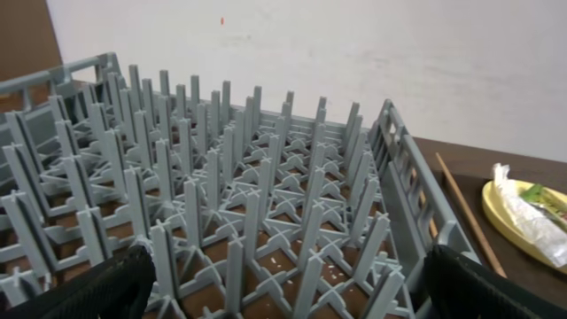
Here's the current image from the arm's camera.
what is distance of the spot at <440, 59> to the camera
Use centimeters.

I'd say 53.2 centimeters.

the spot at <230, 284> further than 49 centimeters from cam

no

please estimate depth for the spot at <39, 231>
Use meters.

That's 0.219 meters.

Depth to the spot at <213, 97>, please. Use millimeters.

440 millimeters from the camera.

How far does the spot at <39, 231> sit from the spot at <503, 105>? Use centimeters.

approx 72.2 centimeters

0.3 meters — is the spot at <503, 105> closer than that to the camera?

no

